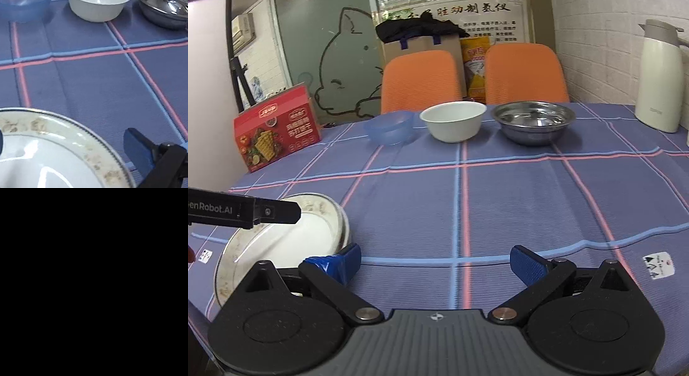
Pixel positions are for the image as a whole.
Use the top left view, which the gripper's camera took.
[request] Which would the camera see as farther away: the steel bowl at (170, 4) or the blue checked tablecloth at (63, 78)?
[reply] steel bowl
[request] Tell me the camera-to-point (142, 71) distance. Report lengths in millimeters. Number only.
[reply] 319
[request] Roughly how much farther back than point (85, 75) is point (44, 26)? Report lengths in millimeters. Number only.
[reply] 62
